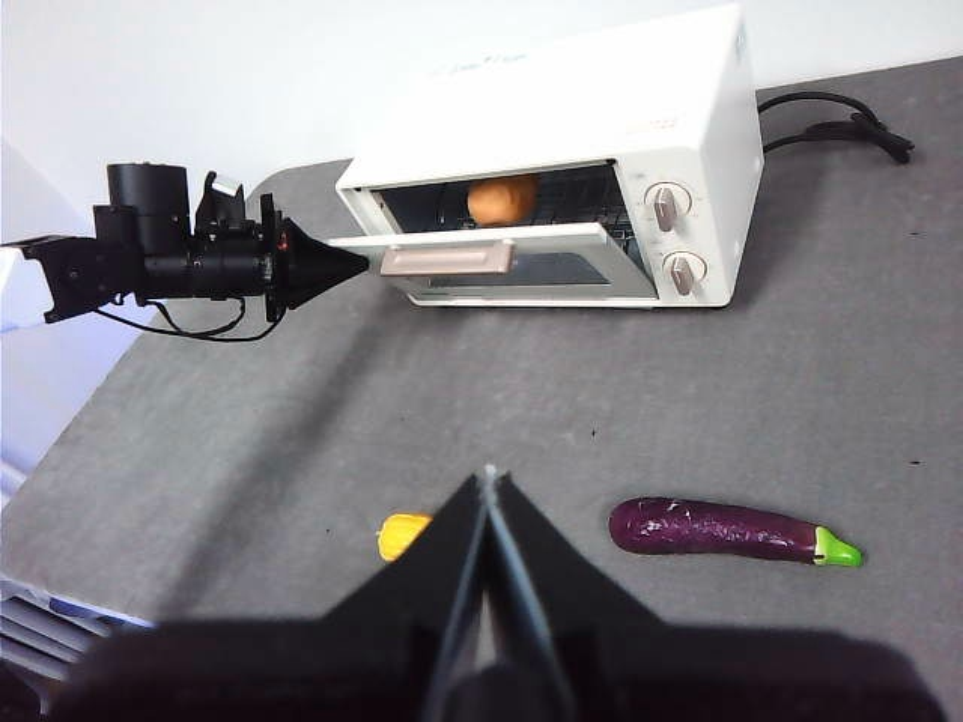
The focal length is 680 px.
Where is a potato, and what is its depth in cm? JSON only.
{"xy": [504, 200], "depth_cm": 63.4}
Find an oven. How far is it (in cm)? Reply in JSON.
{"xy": [601, 91], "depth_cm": 58.7}
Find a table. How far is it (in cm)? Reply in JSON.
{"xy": [843, 393], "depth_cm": 55.1}
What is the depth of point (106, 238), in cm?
55.3
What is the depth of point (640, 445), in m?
0.590
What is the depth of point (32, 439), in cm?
145.3
